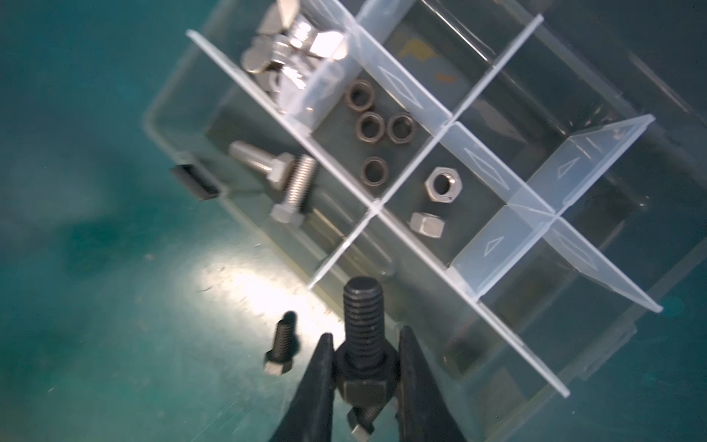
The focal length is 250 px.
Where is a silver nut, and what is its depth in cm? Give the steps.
Pixel: (443, 185)
Opposite edges: (425, 185), (461, 185)
Span in pixels = 461 - 425 = 36 px
Real span ≈ 2.5 cm
Depth = focal length * real span / span in pixels = 250 * 2.5 / 36 = 17.4 cm
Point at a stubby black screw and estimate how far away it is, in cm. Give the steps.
Pixel: (364, 316)
Opposite edges: (345, 327), (384, 324)
Span in pixels = sqrt((384 - 345)^2 + (327 - 324)^2) = 39 px
Real span ≈ 1.3 cm
Depth = focal length * real span / span in pixels = 250 * 1.3 / 39 = 8.3 cm
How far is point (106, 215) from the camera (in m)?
0.218
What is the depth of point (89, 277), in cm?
22.5
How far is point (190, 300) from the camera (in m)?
0.216
